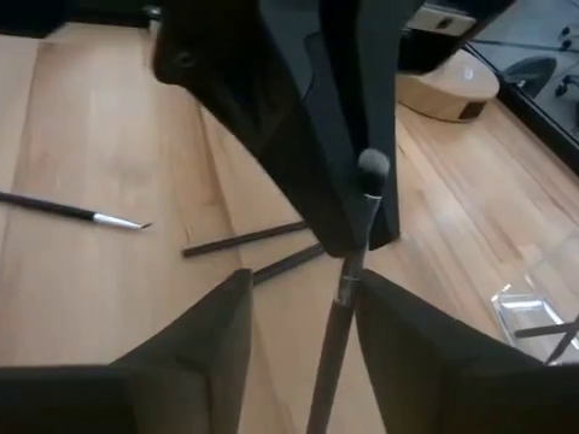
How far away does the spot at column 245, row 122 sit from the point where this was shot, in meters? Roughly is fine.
0.11
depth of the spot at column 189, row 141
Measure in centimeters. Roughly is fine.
32
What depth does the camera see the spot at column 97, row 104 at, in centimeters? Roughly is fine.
32
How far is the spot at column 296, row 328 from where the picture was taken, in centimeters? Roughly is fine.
23
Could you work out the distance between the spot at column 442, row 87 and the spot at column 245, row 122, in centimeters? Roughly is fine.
37
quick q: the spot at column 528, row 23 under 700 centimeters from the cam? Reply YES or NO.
YES
